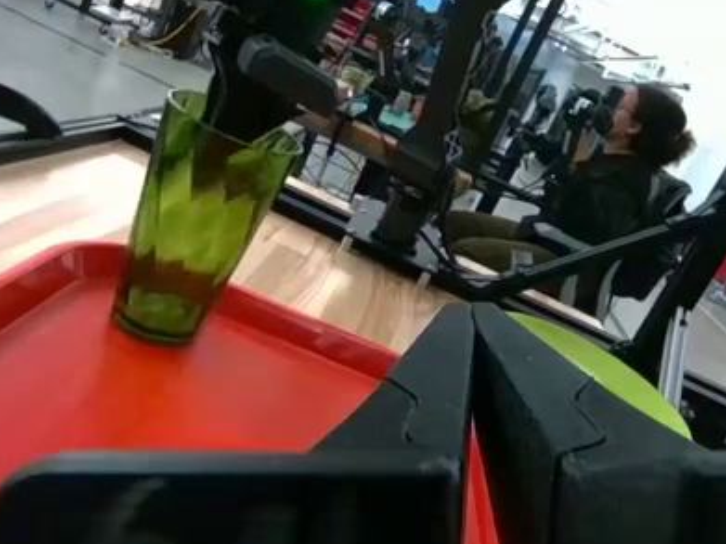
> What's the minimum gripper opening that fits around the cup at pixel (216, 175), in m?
0.070 metres
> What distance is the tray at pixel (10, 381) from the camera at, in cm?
32.1 centimetres
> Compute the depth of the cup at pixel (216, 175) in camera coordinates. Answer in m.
0.364 metres
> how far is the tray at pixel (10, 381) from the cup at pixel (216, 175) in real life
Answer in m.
0.157 metres
